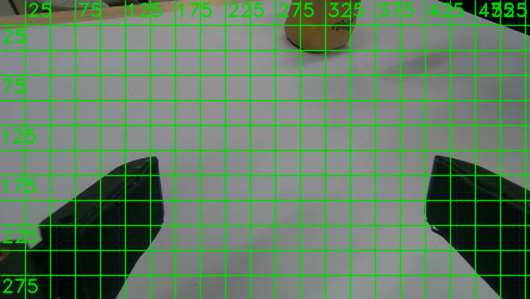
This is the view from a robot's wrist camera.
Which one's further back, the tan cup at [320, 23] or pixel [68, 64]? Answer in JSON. {"result": "tan cup at [320, 23]"}
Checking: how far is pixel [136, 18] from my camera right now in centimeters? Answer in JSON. {"result_cm": 34.0}
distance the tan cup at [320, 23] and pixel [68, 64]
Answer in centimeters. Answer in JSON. {"result_cm": 25.7}
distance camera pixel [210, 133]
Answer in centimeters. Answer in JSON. {"result_cm": 21.0}
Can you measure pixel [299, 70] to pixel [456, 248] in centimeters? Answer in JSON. {"result_cm": 24.2}
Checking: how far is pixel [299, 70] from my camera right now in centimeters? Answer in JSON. {"result_cm": 29.1}
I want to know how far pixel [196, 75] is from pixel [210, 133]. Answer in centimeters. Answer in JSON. {"result_cm": 8.5}
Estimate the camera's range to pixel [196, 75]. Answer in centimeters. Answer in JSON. {"result_cm": 26.4}
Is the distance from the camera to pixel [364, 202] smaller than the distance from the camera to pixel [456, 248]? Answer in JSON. {"result": false}
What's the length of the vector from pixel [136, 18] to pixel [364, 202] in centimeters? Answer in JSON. {"result_cm": 34.4}
